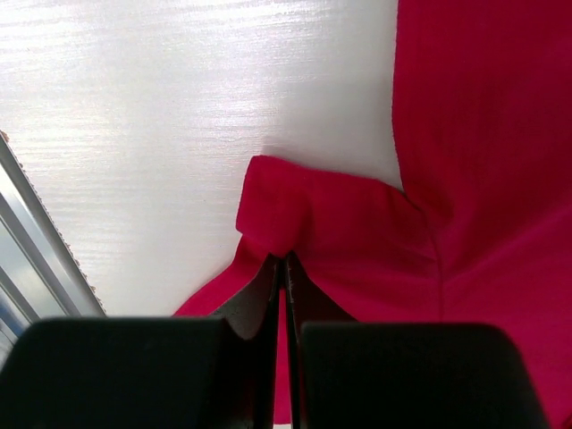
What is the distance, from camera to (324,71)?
0.107 m

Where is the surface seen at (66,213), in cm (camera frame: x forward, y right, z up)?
(15.7, -10.0, 0.0)

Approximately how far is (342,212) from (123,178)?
0.292 ft

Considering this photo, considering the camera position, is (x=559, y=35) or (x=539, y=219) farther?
(x=539, y=219)

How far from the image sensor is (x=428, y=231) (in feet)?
0.423

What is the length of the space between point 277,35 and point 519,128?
7.9 centimetres

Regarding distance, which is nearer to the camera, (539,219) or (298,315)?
(298,315)

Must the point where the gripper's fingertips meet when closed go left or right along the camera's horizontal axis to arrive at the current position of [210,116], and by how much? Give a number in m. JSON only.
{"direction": "left", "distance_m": 0.024}

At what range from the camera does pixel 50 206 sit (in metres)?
0.156

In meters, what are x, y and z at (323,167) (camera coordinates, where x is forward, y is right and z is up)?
(0.126, 0.013, 0.017)

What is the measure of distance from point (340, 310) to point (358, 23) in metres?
0.079

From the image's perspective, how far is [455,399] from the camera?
29 millimetres

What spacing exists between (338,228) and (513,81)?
2.79 inches

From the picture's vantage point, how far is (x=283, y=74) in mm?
110

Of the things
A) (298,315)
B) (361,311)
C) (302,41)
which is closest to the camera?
(298,315)

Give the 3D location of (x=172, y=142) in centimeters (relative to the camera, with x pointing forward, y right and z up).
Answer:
(12.9, -4.2, 2.6)

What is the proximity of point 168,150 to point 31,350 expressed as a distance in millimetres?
108

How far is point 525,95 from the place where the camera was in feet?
0.330

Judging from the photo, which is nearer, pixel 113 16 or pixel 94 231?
pixel 113 16

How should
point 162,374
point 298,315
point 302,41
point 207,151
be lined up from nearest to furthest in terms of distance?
point 162,374
point 298,315
point 302,41
point 207,151

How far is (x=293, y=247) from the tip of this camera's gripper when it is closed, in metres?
0.012

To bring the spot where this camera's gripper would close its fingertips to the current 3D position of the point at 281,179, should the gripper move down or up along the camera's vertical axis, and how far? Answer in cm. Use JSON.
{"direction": "up", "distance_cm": 3.1}

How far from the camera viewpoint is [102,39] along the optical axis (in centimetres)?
11.2

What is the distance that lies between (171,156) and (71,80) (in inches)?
1.64

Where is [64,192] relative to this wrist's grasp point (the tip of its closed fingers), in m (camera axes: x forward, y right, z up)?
(0.001, -0.094, 0.027)

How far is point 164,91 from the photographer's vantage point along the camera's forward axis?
11.9 centimetres

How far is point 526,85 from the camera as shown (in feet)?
0.326
